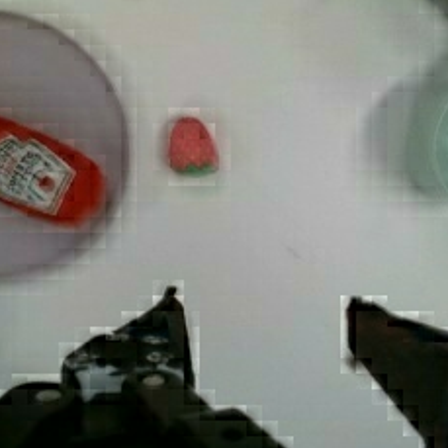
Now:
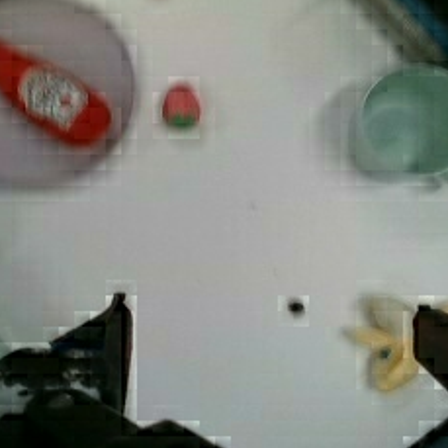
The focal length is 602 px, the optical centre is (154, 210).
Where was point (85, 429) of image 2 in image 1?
on the gripper
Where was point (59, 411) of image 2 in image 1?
on the gripper
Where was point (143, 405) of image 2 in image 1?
hidden
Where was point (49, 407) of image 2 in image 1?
on the gripper
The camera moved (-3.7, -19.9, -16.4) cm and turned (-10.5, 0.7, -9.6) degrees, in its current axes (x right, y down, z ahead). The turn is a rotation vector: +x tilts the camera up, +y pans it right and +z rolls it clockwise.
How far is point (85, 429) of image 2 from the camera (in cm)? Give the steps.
Match in image 1: it moves with the camera, so can't triangulate
Estimated depth ~ 9.3 cm
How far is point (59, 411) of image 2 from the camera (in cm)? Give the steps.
Match in image 1: it moves with the camera, so can't triangulate
Estimated depth ~ 9.8 cm
